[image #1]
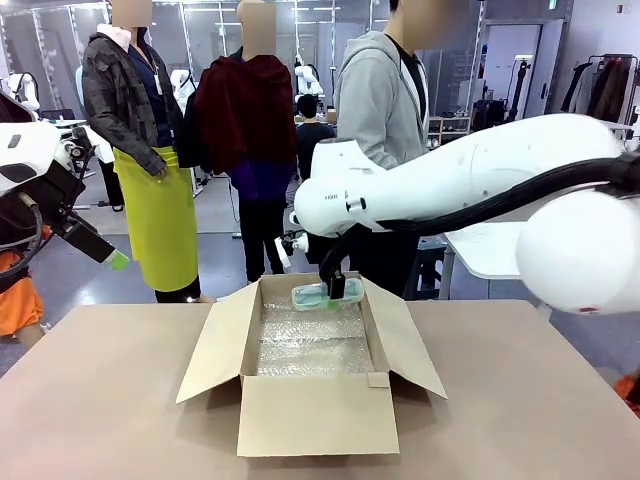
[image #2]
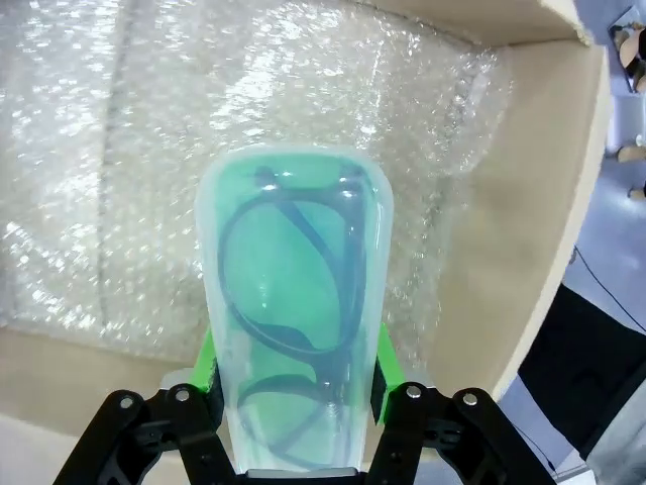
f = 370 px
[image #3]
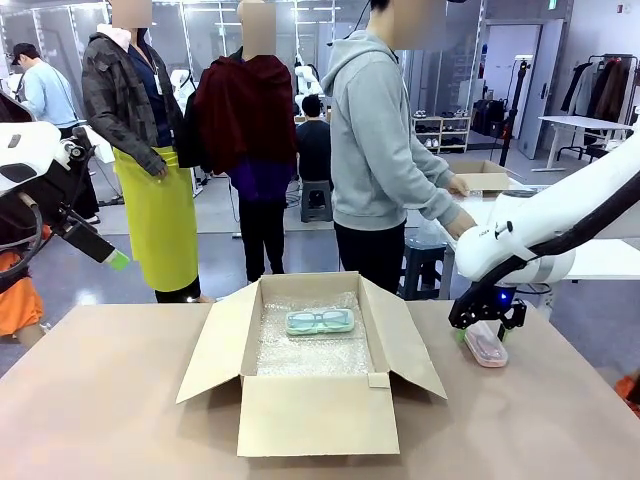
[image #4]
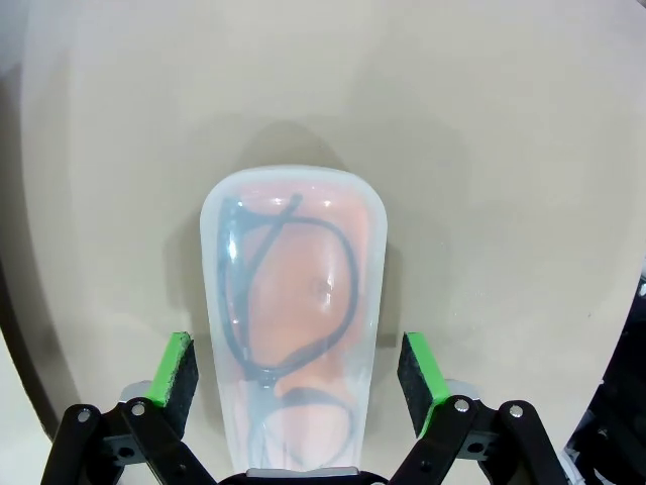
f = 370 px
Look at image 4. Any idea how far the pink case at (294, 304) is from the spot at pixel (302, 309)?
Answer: 0.004 m
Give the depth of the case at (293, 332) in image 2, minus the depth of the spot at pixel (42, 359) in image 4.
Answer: -0.043 m
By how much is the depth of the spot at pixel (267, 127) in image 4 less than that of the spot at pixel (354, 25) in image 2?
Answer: 0.053 m
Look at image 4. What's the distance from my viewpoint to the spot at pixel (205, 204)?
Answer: 0.127 m
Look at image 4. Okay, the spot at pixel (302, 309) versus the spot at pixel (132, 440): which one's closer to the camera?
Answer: the spot at pixel (132, 440)
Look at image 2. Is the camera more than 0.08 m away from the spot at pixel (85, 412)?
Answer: yes
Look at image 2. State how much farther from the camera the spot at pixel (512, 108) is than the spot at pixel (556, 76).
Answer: 0.031 m
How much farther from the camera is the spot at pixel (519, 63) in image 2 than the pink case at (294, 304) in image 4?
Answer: 0.035 m
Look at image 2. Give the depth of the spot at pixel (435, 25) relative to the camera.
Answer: 0.179 m
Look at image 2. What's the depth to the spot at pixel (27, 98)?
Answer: 0.159 m
